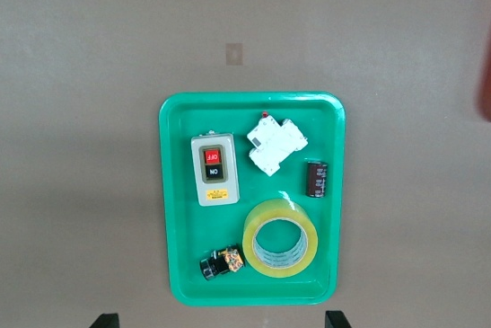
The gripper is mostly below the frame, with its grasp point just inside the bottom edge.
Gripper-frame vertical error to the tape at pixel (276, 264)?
8.7 cm down
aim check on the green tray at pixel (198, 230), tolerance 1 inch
no
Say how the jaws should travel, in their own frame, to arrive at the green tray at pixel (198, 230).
6.6 cm to the left, then 4.1 cm down, then 38.9 cm forward
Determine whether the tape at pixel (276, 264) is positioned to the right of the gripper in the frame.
yes
